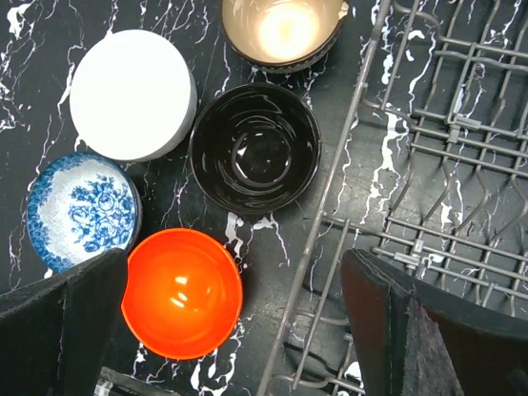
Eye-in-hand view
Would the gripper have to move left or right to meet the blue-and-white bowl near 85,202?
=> left
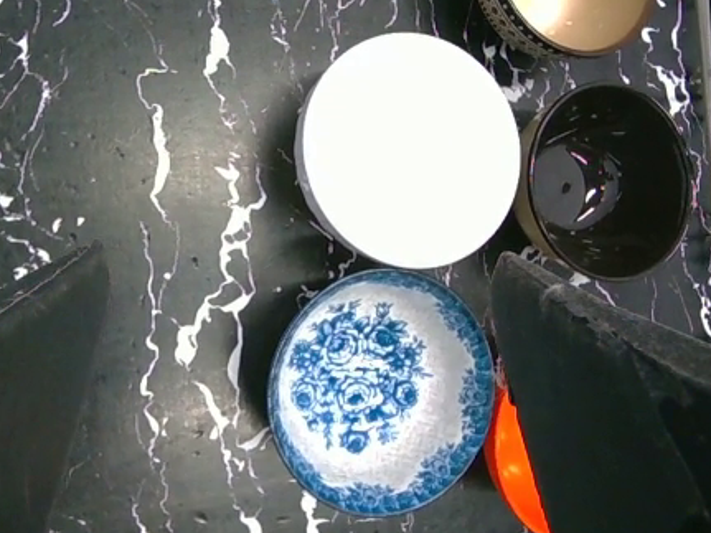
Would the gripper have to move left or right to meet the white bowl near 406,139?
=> right
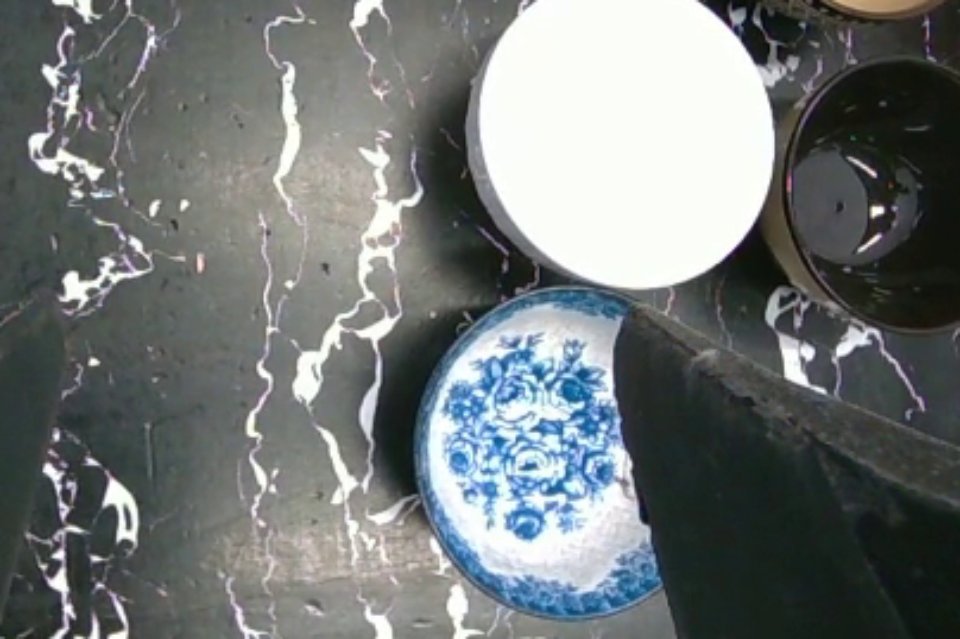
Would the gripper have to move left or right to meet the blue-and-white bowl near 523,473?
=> right
